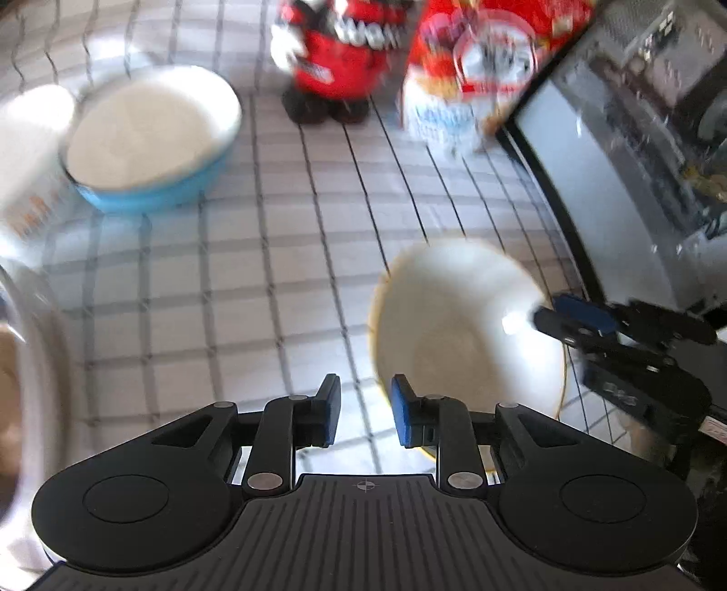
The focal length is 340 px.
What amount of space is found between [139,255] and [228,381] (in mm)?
118

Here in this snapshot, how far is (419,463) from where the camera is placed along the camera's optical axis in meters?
0.230

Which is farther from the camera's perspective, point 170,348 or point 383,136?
point 383,136

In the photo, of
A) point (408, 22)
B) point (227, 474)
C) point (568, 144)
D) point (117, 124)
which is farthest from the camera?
point (568, 144)

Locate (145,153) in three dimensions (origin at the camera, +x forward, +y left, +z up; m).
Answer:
(0.203, 0.168, 0.112)

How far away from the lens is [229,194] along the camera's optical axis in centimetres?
25.6

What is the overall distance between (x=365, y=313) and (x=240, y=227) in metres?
0.119

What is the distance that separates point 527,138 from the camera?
0.381 metres

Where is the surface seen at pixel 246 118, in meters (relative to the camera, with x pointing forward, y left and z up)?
(0.290, 0.119, 0.182)

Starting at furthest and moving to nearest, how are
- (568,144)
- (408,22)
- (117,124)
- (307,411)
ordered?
(568,144)
(408,22)
(117,124)
(307,411)

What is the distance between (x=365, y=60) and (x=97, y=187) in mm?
227

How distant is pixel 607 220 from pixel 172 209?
0.426m

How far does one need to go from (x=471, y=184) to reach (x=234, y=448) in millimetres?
365

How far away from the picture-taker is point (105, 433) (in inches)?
6.47

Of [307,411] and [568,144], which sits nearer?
[307,411]

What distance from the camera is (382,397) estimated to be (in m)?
0.241

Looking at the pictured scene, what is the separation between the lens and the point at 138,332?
19.7cm

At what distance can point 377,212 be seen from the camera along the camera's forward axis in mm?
299

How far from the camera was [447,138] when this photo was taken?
1.080 ft

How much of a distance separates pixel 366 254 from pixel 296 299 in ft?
0.237

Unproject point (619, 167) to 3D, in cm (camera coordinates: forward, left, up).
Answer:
(26.8, -27.4, 14.4)

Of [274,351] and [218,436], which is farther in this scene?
[274,351]

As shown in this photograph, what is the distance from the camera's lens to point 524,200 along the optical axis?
38.8cm
